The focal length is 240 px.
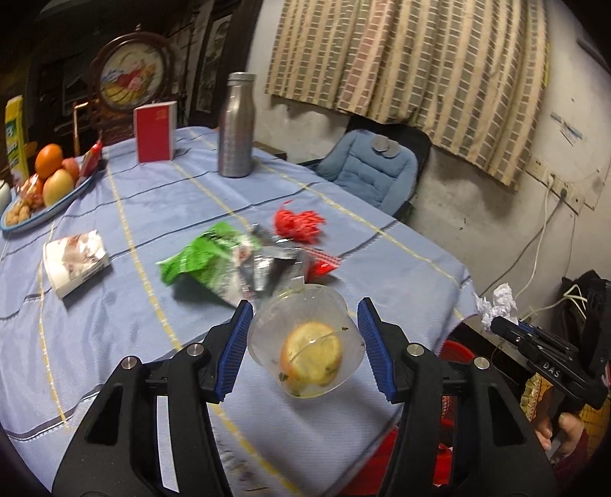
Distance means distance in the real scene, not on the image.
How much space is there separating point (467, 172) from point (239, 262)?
1.042 metres

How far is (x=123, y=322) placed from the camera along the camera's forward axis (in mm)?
166

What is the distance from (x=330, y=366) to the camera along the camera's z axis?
0.098 meters

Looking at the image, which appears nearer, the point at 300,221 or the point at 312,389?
the point at 312,389

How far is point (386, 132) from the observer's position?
3.163ft

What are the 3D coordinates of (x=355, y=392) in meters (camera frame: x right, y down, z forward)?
(0.039, 0.117, 0.157)

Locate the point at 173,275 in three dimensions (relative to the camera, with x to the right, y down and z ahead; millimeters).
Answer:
(-116, 27, 181)

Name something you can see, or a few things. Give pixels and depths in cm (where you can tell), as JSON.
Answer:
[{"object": "steel bottle", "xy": [235, 126], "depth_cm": 39.0}, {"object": "fruit plate", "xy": [41, 183]}, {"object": "green snack wrapper", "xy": [199, 256], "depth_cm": 18.9}, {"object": "blue tablecloth", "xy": [133, 306], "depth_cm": 18.4}, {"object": "silver foil wrapper", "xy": [264, 263]}, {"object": "red box", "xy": [154, 132], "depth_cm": 42.5}]

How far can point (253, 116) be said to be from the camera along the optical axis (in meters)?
0.403

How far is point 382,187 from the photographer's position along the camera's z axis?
101.8cm

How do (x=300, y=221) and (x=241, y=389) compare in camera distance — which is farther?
(x=300, y=221)

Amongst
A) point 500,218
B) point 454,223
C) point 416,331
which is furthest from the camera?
point 454,223

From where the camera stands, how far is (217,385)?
0.060 meters

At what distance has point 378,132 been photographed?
0.983 m

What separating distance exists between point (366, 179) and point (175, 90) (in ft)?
7.905

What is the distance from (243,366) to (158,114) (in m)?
0.546

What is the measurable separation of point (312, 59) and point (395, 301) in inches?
53.82

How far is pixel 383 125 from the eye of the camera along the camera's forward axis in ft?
3.168
